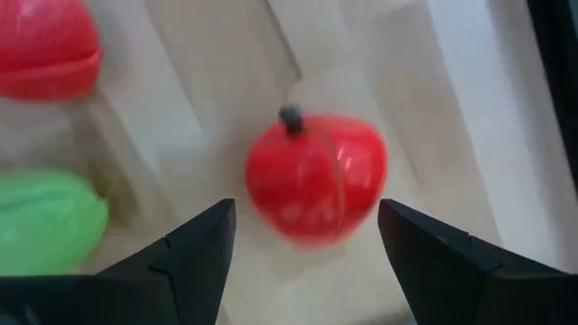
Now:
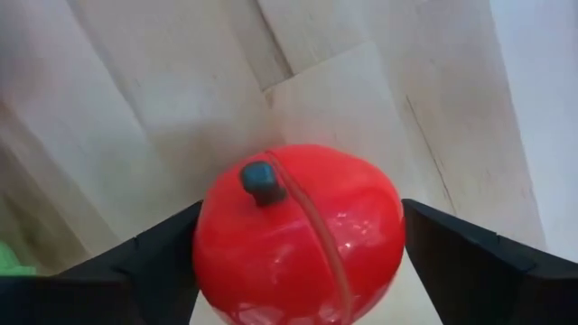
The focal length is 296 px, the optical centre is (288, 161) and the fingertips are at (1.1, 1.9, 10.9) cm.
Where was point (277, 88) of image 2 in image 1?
[291, 87]
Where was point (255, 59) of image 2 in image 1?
[276, 65]
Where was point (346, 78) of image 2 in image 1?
[340, 83]
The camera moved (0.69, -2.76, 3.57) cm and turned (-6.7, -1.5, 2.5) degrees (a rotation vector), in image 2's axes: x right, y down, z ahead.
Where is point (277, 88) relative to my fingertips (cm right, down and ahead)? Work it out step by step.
Match in image 1: (291, 87)
Lens distortion: small
Without the rotation = (291, 87) rotated by (6.7, 1.5, -2.5) degrees = (295, 49)
Parallax in y = 49 − 88 = -39 px
Pixels from centre = 49 − 161 = -112 px
Depth = (focal length × move down − pixels from centre × move ahead) / parallax = (296 × (-2.76) − (-112) × 3.57) / (-39) = (-816.96 − (-399.84)) / (-39) = -417.12 / (-39) = 10.7 cm
Right of the camera = (x − centre x) × depth / focal length = (277 − 288) × 10.7 / 296 = -0.4 cm
Down from the camera = (y − centre y) × depth / focal length = (88 − 161) × 10.7 / 296 = -2.6 cm
Offset = (right, down, depth) − fingertips = (-0.4, -2.6, 10.7) − (1.1, 1.9, 10.9) = (-1.5, -4.5, -0.2) cm
Between the fingers? no
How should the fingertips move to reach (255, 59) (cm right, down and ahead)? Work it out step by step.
Match in image 1: (276, 65)
Lens distortion: small
Without the rotation = (276, 65) rotated by (6.7, 1.5, -2.5) degrees = (278, 26)
Parallax in y = 26 − 59 = -33 px
Pixels from centre = 26 − 161 = -135 px
Depth = (focal length × move down − pixels from centre × move ahead) / parallax = (296 × (-2.76) − (-135) × 3.57) / (-33) = (-816.96 − (-481.95)) / (-33) = -335.01 / (-33) = 10.2 cm
Right of the camera = (x − centre x) × depth / focal length = (255 − 288) × 10.2 / 296 = -1.1 cm
Down from the camera = (y − centre y) × depth / focal length = (59 − 161) × 10.2 / 296 = -3.5 cm
Offset = (right, down, depth) − fingertips = (-1.1, -3.5, 10.2) − (1.1, 1.9, 10.9) = (-2.2, -5.4, -0.7) cm
Between the fingers? no
